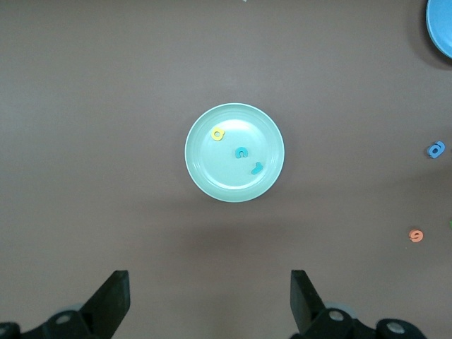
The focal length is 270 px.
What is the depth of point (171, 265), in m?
0.603
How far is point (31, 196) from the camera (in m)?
0.588
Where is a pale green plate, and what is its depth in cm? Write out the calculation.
Location: (205, 177)
Edges: (184, 152), (284, 152)
Apparent size = 284 - 184 = 100 px
Real size ≈ 19.8 cm
Distance from the camera = focal length × real size / apparent size = 270 × 19.8 / 100 = 53.5 cm
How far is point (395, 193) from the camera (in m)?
0.572
